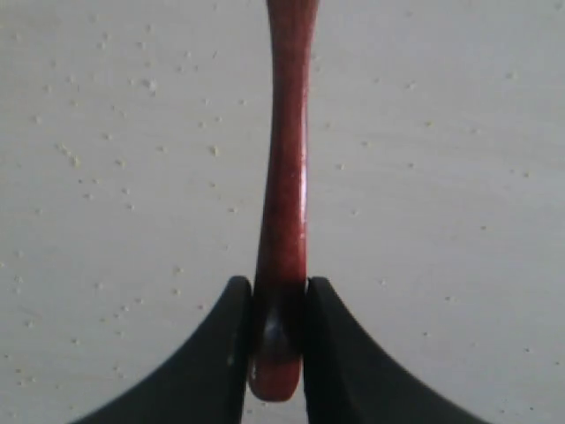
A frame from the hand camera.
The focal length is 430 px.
Q1. From the spot at pixel column 148, row 227, how far is the spot at pixel column 403, row 167?
(A) 240 millimetres (B) 67 millimetres (C) 127 millimetres
A1. C

Q2. Please tell me the depth of the spot at pixel column 148, row 227 as seen from the camera.
(A) 209 millimetres (B) 371 millimetres (C) 117 millimetres (D) 661 millimetres
A2. A

Q3. How far does the spot at pixel column 403, row 167 lie from the point of view of this shot?
(A) 109 millimetres (B) 153 millimetres (C) 77 millimetres (D) 214 millimetres
A3. D

Q4. Next, the distance between the spot at pixel column 479, row 213 and the spot at pixel column 77, row 397.
(A) 310 millimetres (B) 219 millimetres
A4. B

